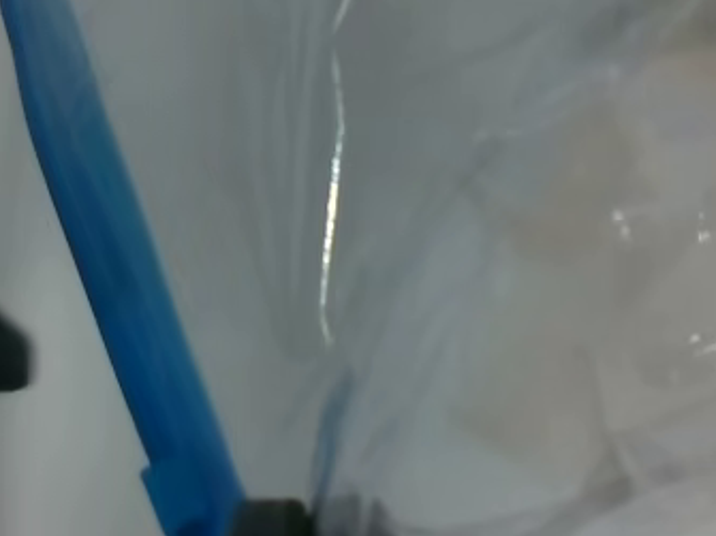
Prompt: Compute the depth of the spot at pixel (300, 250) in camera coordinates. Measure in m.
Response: 0.382

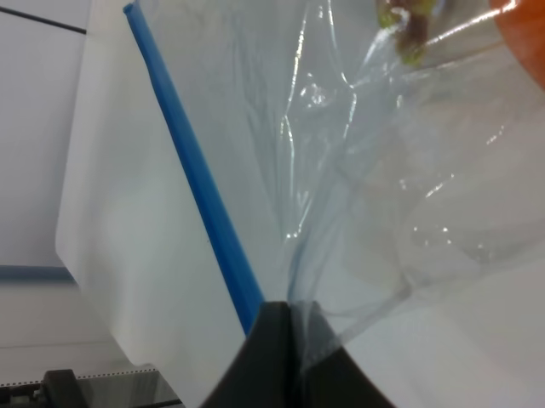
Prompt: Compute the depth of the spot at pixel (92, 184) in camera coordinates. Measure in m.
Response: 0.658

